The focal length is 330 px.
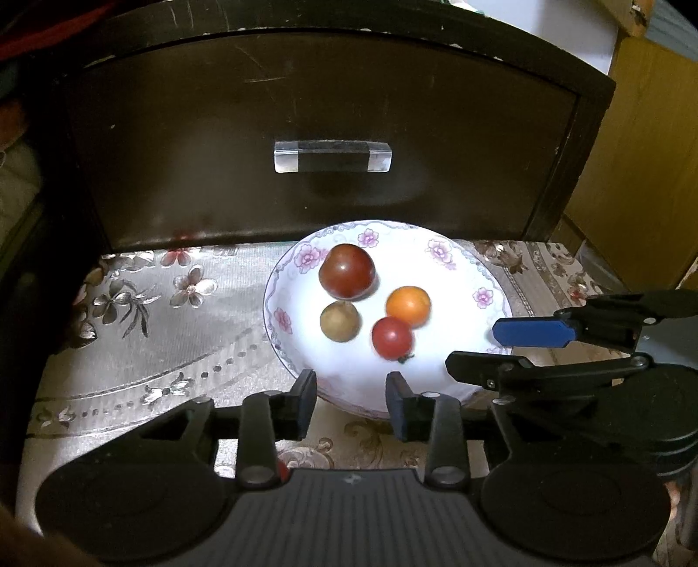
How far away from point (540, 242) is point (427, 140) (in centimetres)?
19.7

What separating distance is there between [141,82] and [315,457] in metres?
0.287

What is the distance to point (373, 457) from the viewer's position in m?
0.183

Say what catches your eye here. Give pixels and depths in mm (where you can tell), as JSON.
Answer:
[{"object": "dark red tomato", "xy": [347, 271], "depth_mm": 230}, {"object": "brown-green round fruit", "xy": [340, 321], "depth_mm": 215}, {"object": "white floral plate", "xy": [458, 271], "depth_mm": 266}, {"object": "yellow wooden panel", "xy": [646, 175]}, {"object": "small red tomato", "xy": [391, 338], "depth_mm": 209}, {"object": "orange fruit", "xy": [408, 305], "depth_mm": 227}]

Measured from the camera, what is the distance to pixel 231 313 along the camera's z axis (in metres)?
0.243

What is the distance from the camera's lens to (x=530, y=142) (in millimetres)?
243

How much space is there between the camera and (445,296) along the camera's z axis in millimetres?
263

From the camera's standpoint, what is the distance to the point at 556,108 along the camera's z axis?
0.705 feet

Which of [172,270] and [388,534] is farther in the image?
[172,270]

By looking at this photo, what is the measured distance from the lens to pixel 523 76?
0.633 feet

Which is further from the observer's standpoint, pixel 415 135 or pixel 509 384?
pixel 415 135

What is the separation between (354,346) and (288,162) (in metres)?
0.143

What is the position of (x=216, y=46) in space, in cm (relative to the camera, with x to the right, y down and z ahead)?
(-9.2, -17.5, 15.6)

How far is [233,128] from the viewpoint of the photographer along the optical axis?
0.683 ft

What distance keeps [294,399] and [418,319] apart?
140 millimetres

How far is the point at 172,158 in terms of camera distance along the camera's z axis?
21.4 cm

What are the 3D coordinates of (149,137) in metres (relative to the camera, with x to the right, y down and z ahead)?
(-0.158, -0.129, 0.195)

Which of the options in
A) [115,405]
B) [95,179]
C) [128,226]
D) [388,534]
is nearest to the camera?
[388,534]
